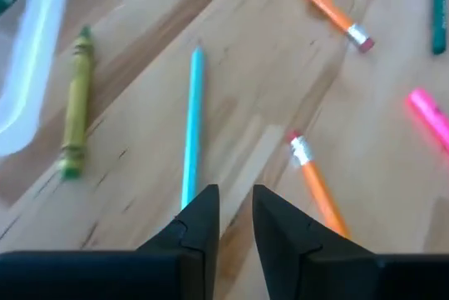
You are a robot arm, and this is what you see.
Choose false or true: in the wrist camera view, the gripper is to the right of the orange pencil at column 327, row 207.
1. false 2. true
1.
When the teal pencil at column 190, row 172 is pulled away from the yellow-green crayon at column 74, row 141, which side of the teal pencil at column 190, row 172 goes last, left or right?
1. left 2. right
1.
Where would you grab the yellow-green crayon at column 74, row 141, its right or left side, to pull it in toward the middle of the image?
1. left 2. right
2.
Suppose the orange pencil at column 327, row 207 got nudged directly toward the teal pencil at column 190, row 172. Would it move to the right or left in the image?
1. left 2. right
1.
